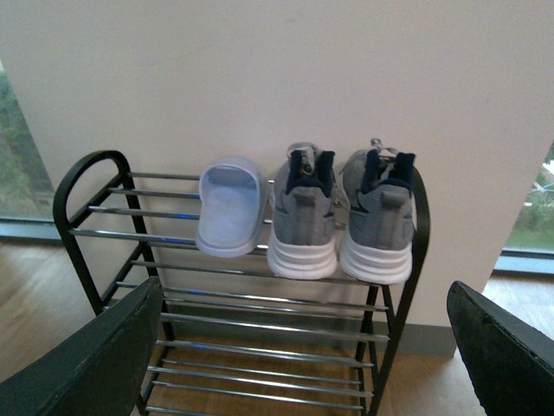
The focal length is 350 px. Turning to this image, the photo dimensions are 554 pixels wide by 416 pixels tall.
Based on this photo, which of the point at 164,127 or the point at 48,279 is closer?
the point at 164,127

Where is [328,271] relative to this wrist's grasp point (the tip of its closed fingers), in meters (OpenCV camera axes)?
(0.049, 0.044, 0.286)

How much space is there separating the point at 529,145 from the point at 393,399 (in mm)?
593

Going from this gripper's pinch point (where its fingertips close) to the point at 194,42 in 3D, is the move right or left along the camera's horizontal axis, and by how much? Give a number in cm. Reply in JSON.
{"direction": "left", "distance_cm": 12.3}

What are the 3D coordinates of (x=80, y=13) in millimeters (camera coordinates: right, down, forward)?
(-272, -274, 472)

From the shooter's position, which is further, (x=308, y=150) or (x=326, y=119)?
(x=326, y=119)

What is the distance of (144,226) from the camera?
630 mm

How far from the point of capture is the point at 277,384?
77.4cm

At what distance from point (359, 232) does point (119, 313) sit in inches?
12.25

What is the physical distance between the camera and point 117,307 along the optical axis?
8.4 centimetres

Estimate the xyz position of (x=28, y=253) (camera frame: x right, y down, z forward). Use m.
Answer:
(-0.811, 0.135, 1.111)

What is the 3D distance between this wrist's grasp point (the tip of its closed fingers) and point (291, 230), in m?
0.272

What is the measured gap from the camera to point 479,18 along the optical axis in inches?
17.00

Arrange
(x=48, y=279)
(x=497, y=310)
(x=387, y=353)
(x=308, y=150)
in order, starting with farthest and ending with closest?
(x=48, y=279)
(x=387, y=353)
(x=308, y=150)
(x=497, y=310)

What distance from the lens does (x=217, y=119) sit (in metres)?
0.529

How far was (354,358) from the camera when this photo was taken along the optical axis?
2.667 feet

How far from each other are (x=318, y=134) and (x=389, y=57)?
141mm

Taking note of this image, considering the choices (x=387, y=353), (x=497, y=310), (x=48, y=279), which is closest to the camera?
(x=497, y=310)

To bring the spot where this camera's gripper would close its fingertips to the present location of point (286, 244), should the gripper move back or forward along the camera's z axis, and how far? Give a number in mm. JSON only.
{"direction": "forward", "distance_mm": 278}

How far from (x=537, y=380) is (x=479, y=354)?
0.016m

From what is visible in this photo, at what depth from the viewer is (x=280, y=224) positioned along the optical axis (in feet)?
1.249

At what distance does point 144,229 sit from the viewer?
63.0 centimetres

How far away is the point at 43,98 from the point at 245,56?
33.7 centimetres

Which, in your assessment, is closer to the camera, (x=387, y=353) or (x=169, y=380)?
(x=387, y=353)

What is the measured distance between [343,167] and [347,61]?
0.509ft

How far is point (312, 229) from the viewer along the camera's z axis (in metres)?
0.368

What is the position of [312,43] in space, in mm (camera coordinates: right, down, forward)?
(48, -227, 462)
